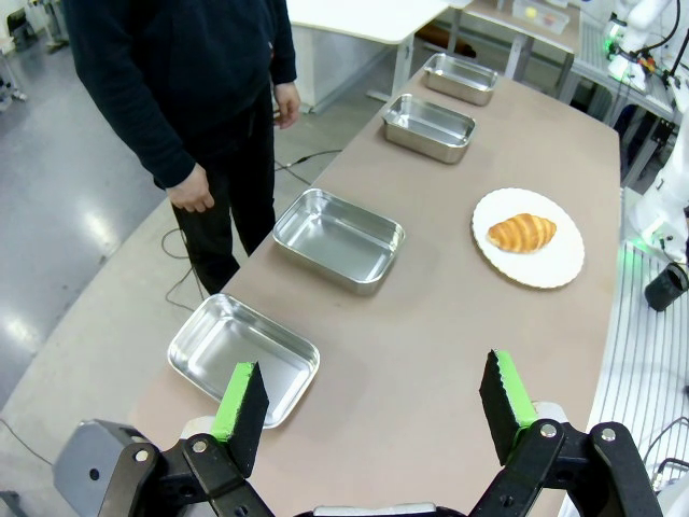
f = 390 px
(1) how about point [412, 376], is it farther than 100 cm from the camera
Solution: No
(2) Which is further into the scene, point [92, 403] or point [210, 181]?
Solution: point [92, 403]
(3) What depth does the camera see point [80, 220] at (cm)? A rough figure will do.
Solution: 181
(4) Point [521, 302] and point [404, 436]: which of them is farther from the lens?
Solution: point [521, 302]
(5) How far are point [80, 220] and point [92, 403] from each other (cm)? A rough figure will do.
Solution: 105
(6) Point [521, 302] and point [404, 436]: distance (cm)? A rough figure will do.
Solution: 29
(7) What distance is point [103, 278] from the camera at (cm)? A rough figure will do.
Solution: 162
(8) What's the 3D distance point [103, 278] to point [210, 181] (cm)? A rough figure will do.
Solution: 113
